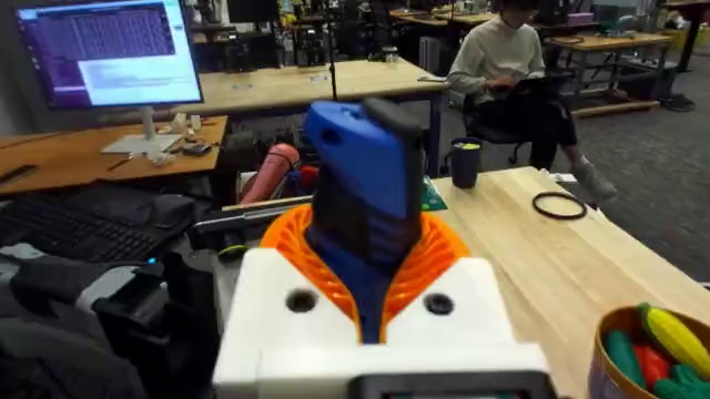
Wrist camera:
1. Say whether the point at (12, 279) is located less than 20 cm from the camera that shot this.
No
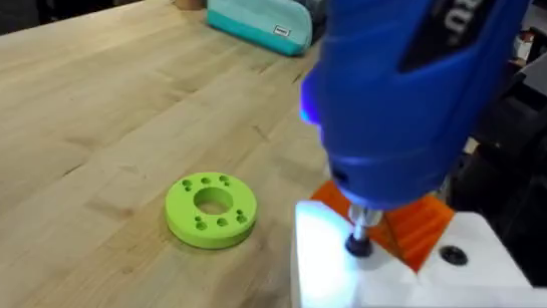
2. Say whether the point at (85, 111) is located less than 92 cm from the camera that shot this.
Yes
